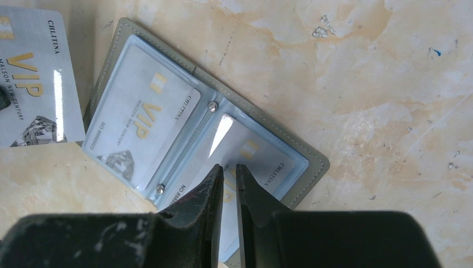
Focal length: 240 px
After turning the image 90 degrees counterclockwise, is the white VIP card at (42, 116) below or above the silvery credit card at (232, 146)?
below
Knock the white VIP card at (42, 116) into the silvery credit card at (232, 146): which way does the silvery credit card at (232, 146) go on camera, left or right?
right
